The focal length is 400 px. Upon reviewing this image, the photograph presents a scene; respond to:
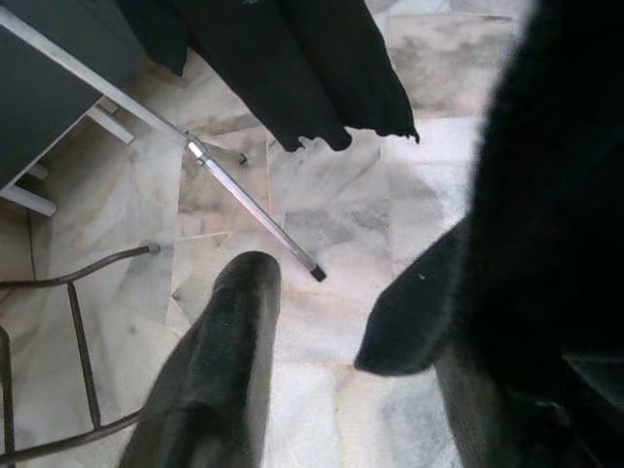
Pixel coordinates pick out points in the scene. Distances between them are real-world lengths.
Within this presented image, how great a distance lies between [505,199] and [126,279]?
118.2 centimetres

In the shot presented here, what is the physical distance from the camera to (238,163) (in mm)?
1103

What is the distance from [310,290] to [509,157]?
0.80 metres

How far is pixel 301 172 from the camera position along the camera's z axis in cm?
99.3

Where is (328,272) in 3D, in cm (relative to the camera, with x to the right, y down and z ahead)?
(2.5, 8.0, 85.1)

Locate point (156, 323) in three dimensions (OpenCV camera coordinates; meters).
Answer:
(-0.401, 0.221, 0.988)

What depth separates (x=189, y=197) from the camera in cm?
112.7

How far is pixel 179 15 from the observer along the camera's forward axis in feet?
1.96

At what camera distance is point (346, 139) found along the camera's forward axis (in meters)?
0.82

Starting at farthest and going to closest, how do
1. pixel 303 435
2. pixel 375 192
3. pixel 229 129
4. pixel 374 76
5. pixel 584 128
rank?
pixel 229 129
pixel 375 192
pixel 303 435
pixel 374 76
pixel 584 128

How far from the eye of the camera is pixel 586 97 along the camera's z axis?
0.09 metres

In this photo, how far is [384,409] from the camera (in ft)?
2.33

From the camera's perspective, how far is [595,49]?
0.09 meters

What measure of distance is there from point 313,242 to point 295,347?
233mm

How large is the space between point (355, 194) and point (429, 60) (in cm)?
39.4

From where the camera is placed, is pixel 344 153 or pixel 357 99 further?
pixel 344 153

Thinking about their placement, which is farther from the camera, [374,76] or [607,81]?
[374,76]

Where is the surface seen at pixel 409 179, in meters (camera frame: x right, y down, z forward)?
(0.203, -0.120, 0.860)

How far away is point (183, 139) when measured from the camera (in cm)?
67.9

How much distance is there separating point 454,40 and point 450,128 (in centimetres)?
26.3

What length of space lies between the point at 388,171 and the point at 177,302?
605 millimetres

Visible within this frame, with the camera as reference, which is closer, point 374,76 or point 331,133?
point 374,76

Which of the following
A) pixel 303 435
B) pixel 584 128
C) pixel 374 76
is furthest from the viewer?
pixel 303 435
